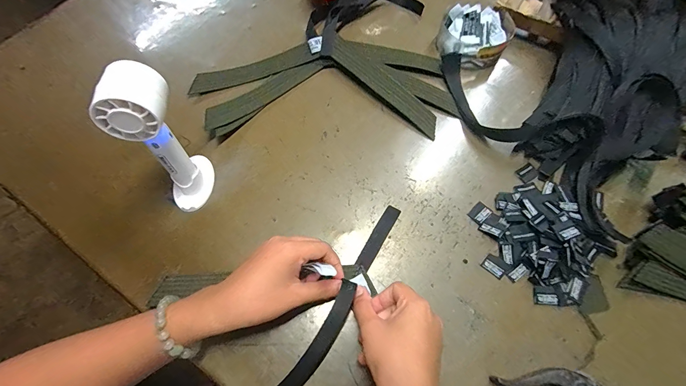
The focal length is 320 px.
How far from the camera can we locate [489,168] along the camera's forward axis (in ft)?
1.299

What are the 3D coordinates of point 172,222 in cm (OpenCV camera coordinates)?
(-20.0, 3.5, 37.4)

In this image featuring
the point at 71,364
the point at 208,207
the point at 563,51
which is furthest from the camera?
the point at 563,51

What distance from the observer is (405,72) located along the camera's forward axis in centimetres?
45.2

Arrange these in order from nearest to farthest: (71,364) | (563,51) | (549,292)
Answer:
(71,364) → (549,292) → (563,51)

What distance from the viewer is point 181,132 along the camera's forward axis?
41.8cm

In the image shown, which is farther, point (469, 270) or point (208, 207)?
point (208, 207)

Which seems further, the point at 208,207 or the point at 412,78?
the point at 412,78

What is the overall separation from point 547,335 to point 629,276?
113 mm

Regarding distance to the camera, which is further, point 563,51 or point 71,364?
point 563,51

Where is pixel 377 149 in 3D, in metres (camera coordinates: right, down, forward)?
(0.044, -0.056, 0.409)

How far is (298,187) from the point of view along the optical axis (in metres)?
0.388

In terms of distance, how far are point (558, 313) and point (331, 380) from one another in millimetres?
239

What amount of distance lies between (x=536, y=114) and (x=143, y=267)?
504mm

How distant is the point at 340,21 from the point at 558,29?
1.000 feet

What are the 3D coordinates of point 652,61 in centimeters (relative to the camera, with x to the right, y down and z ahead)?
(36.7, -15.6, 37.7)

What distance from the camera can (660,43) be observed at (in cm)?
38.1

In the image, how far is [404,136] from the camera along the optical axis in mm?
417

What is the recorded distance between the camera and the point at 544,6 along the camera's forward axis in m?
0.452

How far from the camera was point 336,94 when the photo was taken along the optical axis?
44.7cm

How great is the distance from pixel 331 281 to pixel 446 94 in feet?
0.980

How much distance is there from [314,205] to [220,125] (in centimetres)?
16.5

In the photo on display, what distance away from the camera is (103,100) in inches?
9.82
